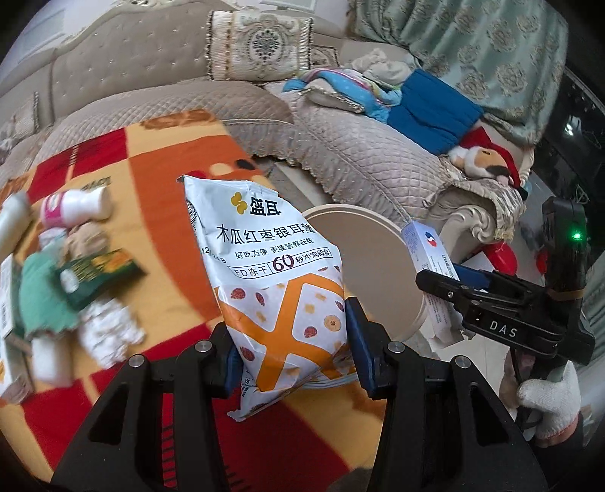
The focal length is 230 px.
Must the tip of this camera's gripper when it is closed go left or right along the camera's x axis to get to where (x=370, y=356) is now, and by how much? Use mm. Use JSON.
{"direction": "right", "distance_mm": 26}

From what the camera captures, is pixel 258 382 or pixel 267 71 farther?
pixel 267 71

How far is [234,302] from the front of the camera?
3.42 inches

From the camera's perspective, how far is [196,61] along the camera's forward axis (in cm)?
97.4

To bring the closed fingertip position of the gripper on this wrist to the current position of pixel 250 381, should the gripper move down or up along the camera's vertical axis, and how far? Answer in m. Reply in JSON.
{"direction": "down", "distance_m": 0.022}

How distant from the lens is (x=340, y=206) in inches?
16.51

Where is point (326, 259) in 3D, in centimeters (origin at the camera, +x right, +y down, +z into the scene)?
(1.4, 0.6, 11.8)

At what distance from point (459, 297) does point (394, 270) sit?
1.042ft

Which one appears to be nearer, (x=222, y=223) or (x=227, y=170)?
(x=222, y=223)

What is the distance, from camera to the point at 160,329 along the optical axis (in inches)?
6.45

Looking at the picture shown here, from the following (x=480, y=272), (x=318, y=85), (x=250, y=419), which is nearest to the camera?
(x=250, y=419)

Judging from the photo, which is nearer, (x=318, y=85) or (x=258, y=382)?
(x=258, y=382)

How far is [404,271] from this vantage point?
414 mm

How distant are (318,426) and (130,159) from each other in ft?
1.464

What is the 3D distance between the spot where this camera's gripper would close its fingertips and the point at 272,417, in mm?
96

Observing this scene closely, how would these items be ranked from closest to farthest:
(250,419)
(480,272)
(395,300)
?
1. (250,419)
2. (480,272)
3. (395,300)

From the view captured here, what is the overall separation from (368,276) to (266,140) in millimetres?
917

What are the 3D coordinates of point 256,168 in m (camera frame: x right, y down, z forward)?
(-0.064, -0.117, 0.332)

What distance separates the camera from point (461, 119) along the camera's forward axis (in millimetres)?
762

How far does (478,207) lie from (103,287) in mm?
773

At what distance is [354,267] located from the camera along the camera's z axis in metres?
0.523

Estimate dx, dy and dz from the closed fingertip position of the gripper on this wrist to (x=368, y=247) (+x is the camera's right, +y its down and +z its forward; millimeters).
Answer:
(144, -35, 339)

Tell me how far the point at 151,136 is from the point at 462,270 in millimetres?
540

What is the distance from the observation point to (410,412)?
47mm

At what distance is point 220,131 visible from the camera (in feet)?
1.302

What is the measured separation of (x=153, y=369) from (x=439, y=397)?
10.7cm

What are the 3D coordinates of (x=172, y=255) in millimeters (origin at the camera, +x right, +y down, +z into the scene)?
(-129, 8, 211)
